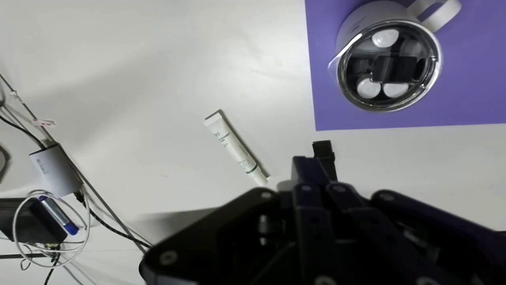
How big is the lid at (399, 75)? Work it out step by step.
Actual size ≈ 8.0 cm
Opposite edges: (360, 36), (421, 97)
Size in the image = √((421 − 360)² + (97 − 36)²) = 86 px
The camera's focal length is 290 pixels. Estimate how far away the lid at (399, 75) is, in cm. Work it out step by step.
Depth = focal length × actual size / size in the image = 290 × 8.0 / 86 = 27.0 cm
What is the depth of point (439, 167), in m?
0.410
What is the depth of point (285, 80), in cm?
38.9
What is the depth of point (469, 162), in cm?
39.5
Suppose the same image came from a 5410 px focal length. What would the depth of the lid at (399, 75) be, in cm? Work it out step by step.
Depth = focal length × actual size / size in the image = 5410 × 8.0 / 86 = 503.3 cm
